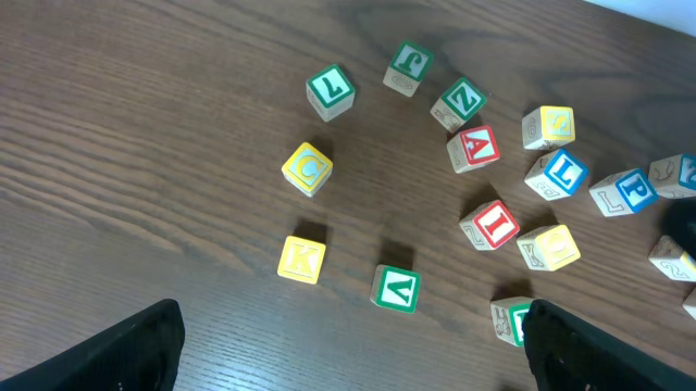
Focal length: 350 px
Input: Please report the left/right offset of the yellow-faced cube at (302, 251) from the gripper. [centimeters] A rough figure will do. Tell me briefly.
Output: 4 centimetres left, approximately.
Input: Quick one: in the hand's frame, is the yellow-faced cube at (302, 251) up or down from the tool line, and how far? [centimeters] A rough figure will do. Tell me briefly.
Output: Go 8 centimetres down.
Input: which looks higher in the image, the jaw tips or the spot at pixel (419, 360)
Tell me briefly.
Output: In the image, the jaw tips appear higher than the spot at pixel (419, 360).
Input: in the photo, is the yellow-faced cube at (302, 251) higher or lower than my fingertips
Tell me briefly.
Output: In the photo, the yellow-faced cube at (302, 251) appears higher than the fingertips.
